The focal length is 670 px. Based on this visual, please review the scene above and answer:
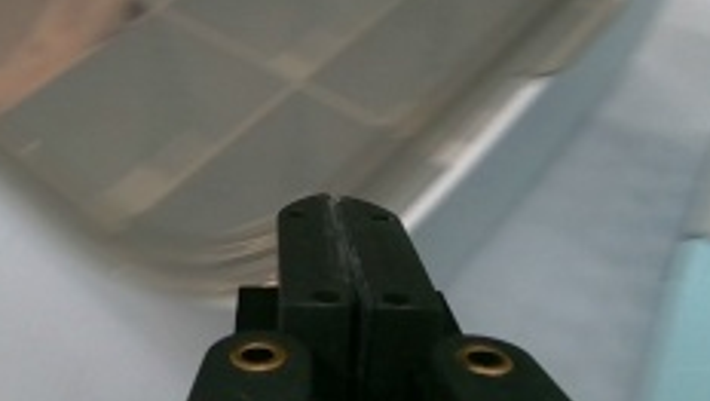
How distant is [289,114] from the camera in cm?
21.0

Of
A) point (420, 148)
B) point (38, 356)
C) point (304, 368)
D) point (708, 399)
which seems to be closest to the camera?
point (304, 368)

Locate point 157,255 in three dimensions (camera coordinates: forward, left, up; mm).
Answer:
(130, 40, -11)

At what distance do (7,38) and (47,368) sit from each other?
0.392 ft

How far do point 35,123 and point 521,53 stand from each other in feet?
0.47

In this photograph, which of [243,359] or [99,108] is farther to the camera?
[99,108]

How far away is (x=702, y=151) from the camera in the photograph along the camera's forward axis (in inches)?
10.09

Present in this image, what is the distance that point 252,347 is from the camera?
0.07m

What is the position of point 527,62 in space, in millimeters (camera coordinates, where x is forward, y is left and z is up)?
(162, -40, 32)

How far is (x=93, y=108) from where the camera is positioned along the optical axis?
0.21 meters

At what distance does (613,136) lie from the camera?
0.856 ft

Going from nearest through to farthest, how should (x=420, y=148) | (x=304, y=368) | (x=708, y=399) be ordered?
(x=304, y=368)
(x=708, y=399)
(x=420, y=148)

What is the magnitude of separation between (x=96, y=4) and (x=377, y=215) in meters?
0.16

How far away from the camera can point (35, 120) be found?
198mm

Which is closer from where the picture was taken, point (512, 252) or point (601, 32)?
point (601, 32)

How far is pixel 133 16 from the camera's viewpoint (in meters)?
0.22

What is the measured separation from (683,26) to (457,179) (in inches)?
8.27

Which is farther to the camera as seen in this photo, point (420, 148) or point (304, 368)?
point (420, 148)

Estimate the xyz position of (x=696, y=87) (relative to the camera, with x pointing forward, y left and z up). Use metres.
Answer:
(0.278, -0.132, 0.044)

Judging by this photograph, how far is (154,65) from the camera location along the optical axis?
226 millimetres

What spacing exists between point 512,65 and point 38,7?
172 millimetres

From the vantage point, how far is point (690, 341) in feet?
0.38

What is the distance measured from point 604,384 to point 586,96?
3.94 inches
